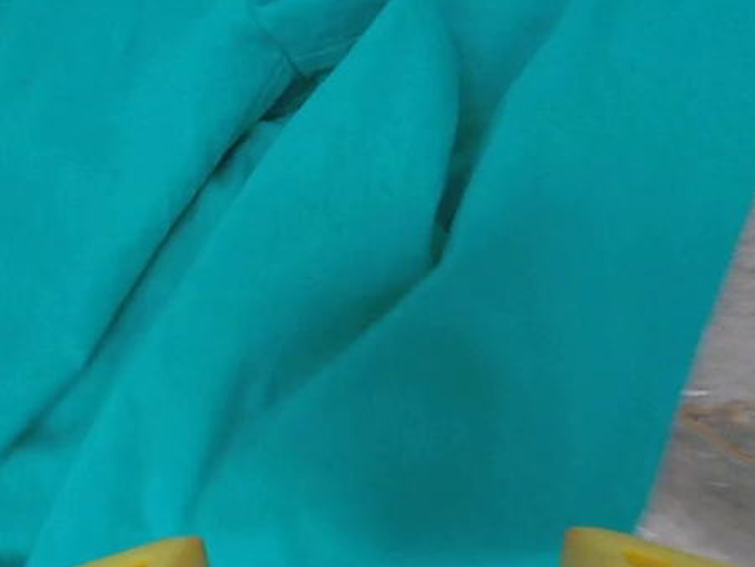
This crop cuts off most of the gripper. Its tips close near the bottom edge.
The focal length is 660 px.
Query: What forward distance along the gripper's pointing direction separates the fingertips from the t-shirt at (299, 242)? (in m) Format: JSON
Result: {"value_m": 0.093}
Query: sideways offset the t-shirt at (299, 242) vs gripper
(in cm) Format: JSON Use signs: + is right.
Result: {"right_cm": -2.1}
